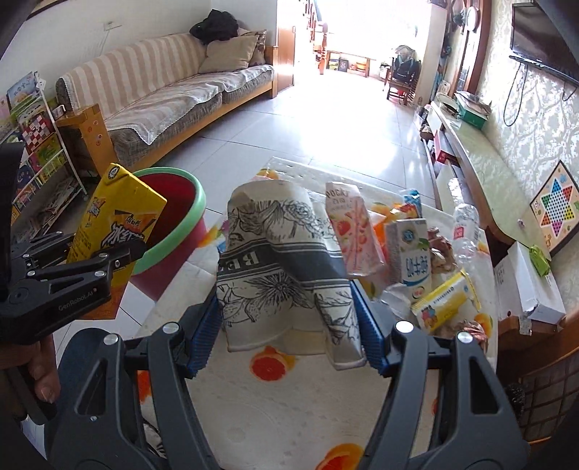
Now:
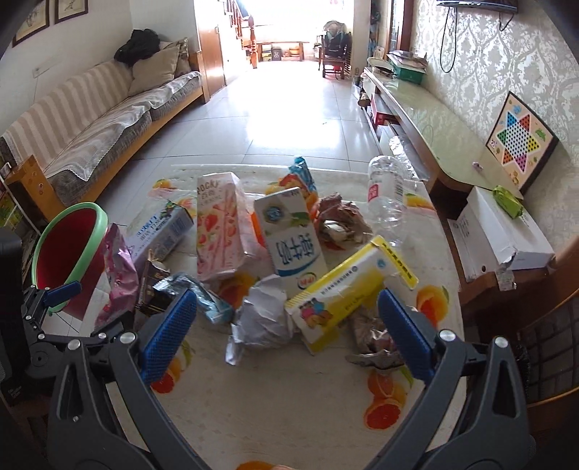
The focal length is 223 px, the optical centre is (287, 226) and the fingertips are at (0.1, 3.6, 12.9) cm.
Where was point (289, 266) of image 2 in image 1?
[411, 279]
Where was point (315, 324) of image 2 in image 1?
[428, 324]
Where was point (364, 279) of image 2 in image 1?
[457, 297]
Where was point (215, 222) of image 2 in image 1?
[349, 228]
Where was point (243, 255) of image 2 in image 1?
[378, 263]
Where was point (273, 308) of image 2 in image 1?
[401, 309]
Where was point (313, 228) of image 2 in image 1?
[429, 253]
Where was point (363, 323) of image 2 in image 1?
[446, 331]
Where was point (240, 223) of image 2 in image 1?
[373, 235]
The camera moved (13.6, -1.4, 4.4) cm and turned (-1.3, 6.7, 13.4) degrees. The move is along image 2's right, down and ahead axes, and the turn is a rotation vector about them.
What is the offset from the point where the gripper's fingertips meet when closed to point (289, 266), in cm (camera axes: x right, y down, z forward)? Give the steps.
In image 1: (411, 279)
Lens distortion: too large to triangulate
Estimated depth ≈ 22.4 cm
Right of the camera = (x − centre x) × depth ÷ focal length = (289 − 287) × 22.4 ÷ 223 = 0.2 cm
Down from the camera = (y − centre y) × depth ÷ focal length = (266 − 226) × 22.4 ÷ 223 = 4.0 cm
Offset = (right, down, depth) − fingertips = (0.2, 4.0, 22.4) − (0.1, 3.6, 12.9) = (0.1, 0.4, 9.5) cm
Between the fingers? no
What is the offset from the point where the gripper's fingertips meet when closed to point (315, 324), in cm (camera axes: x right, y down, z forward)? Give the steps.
In image 1: (428, 324)
Lens distortion: too large to triangulate
Estimated depth ≈ 18.1 cm
Right of the camera ≈ 2.4 cm
Down from the camera ≈ 8.5 cm
Offset = (right, down, depth) − fingertips = (2.4, 8.5, 18.1) − (0.1, 3.6, 12.9) = (2.3, 4.9, 5.2) cm
Between the fingers? no
